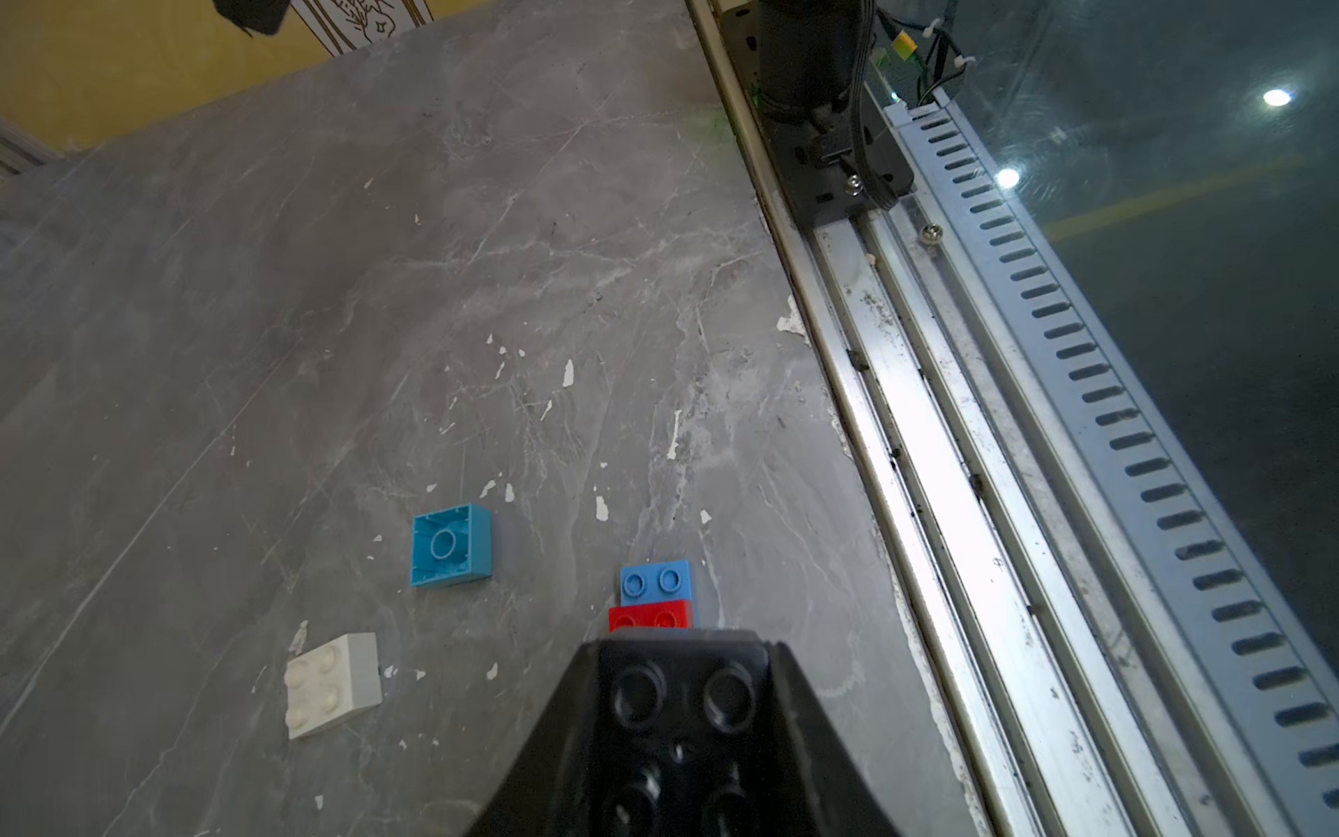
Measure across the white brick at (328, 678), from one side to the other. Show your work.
Actual size ≈ 3.3 cm
Opposite edges: (315, 649), (346, 717)
Size in pixels = √((346 - 315)² + (717 - 649)²) = 75 px
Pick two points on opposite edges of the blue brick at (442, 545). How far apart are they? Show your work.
Actual size ≈ 3.7 cm
Opposite edges: (413, 546), (491, 544)
Size in pixels = √((491 - 413)² + (546 - 544)²) = 78 px
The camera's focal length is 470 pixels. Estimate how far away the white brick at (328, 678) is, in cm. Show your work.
Depth = focal length · actual size / size in pixels = 470 · 3.3 / 75 = 20.7 cm
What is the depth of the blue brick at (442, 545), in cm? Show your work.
Depth = focal length · actual size / size in pixels = 470 · 3.7 / 78 = 22.3 cm
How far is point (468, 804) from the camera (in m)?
0.204
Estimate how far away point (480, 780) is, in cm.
20.6
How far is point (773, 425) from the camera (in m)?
0.242
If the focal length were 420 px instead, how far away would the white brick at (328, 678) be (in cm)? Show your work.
Depth = focal length · actual size / size in pixels = 420 · 3.3 / 75 = 18.5 cm
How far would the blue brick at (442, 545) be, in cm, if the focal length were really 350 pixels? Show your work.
Depth = focal length · actual size / size in pixels = 350 · 3.7 / 78 = 16.6 cm
